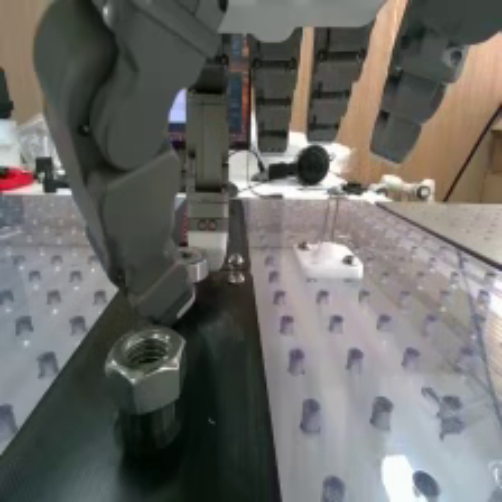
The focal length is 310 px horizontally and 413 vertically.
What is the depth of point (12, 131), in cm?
119.1
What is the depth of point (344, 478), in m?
0.081
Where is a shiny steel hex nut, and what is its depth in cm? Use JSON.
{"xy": [144, 370], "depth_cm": 7.2}
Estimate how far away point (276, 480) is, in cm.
7.0
